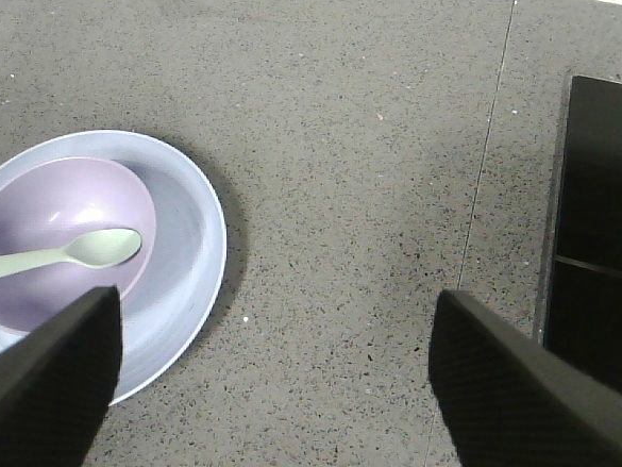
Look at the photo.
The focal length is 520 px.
| distance from camera to the bowl at [65, 198] | 43 cm |
| forward distance from the gripper tips along the tool axis to the spoon | 26 cm |
